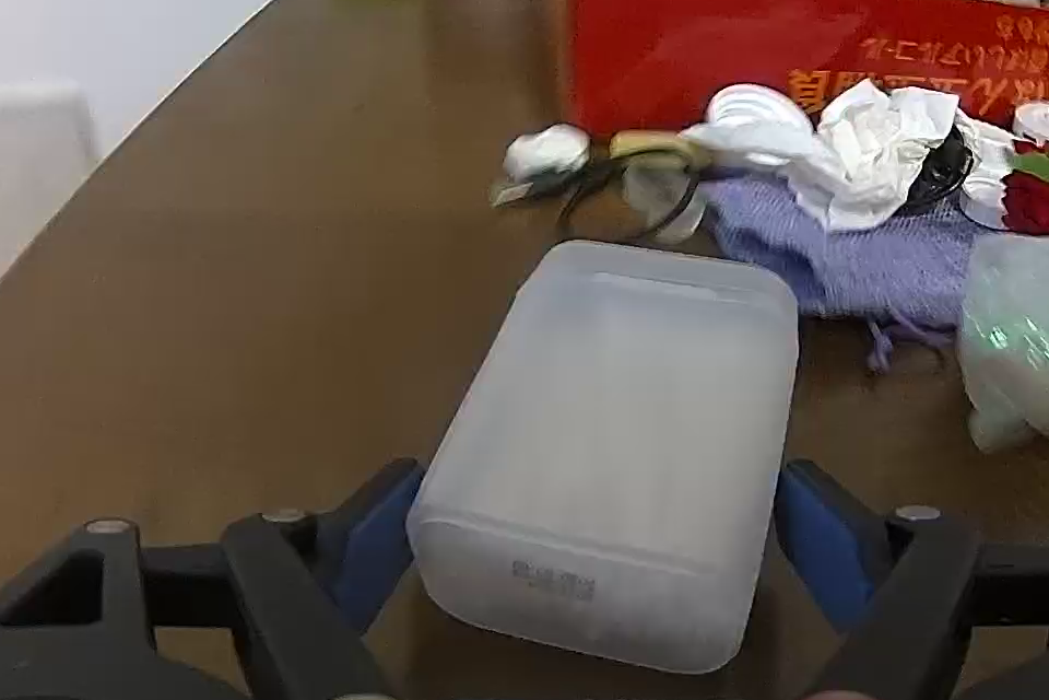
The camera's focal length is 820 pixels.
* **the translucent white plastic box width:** 5.7 centimeters
